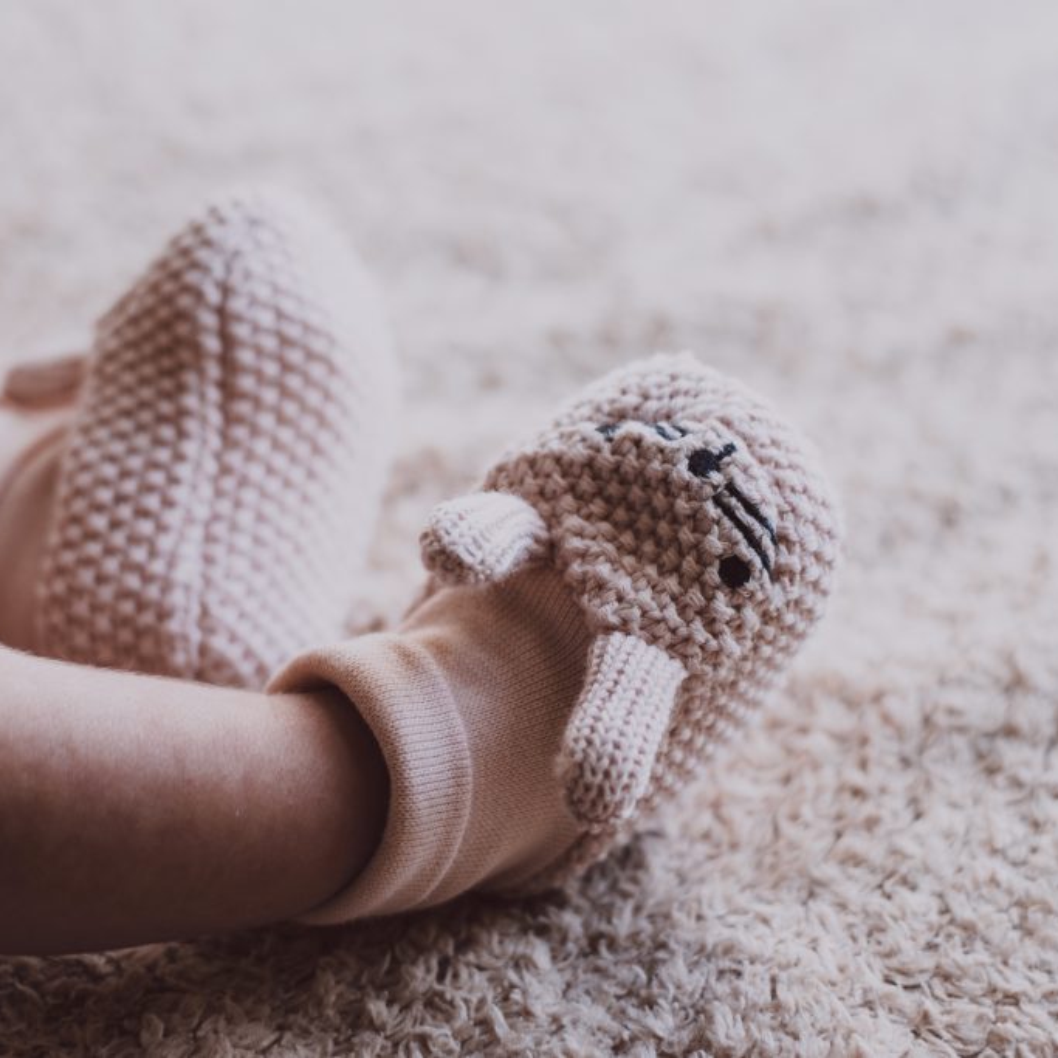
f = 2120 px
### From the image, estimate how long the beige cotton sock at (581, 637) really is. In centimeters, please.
10.8 cm

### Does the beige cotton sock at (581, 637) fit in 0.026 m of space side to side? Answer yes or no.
no

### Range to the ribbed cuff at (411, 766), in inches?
13.1 in

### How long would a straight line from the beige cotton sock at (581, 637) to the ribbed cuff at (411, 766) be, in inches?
1.4 in

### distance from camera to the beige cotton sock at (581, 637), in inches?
13.6 in

